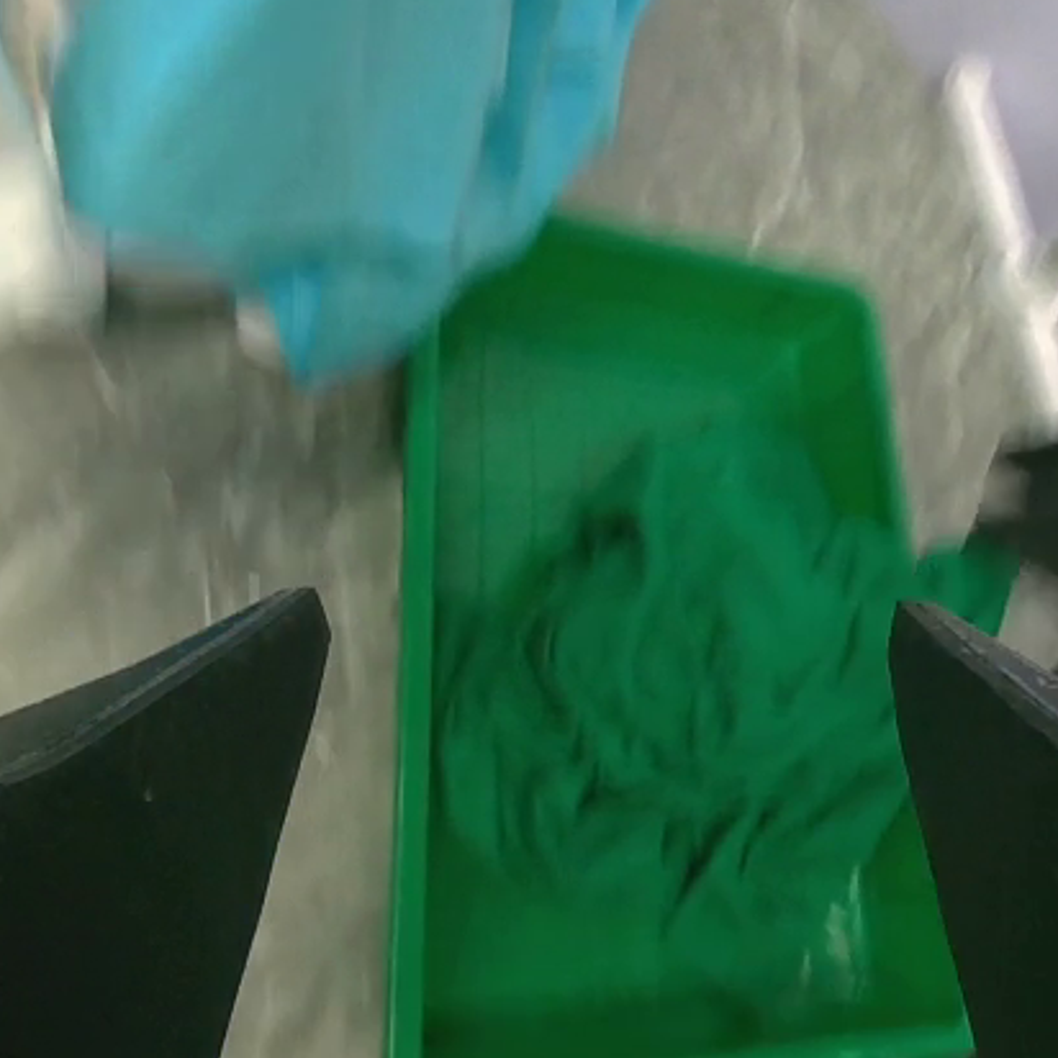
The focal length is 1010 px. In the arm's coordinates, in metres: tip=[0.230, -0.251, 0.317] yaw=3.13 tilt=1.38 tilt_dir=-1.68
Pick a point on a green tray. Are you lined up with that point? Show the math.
Green tray: pixel (532, 1000)
Spot straight below the gripper: (299, 853)
Error right in the picture ≈ 0.098 m
Error up in the picture ≈ -0.048 m
Picture right, in the arm's axes = (cos(yaw), sin(yaw)) = (cos(3.13), sin(3.13)) = (-1.000, 0.012)
Picture up, in the arm's axes = (-sin(yaw), cos(yaw)) = (-0.012, -1.000)
Move = error right × picture right + error up × picture up = 0.098 × (-1.000, 0.012) + (-0.048) × (-0.012, -1.000) = (-0.097, 0.049) m
Target = tip + move = (0.230, -0.251) + (-0.097, 0.049) = (0.133, -0.202) m
Length of the move = √((-0.097)² + 0.049²) = 0.109 m
Lined up (within 0.02 m)? 0.109 ≥ 0.02, so no
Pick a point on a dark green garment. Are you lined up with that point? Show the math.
Dark green garment: pixel (668, 735)
Spot straight below the gripper: (299, 853)
Error right in the picture ≈ 0.123 m
Error up in the picture ≈ 0.046 m
Picture right, in the arm's axes = (cos(yaw), sin(yaw)) = (cos(3.13), sin(3.13)) = (-1.000, 0.012)
Picture up, in the arm's axes = (-sin(yaw), cos(yaw)) = (-0.012, -1.000)
Move = error right × picture right + error up × picture up = 0.123 × (-1.000, 0.012) + 0.046 × (-0.012, -1.000) = (-0.124, -0.045) m
Target = tip + move = (0.230, -0.251) + (-0.124, -0.045) = (0.106, -0.296) m
Length of the move = √((-0.124)² + (-0.045)²) = 0.132 m
Lined up (within 0.02 m)? 0.132 ≥ 0.02, so no
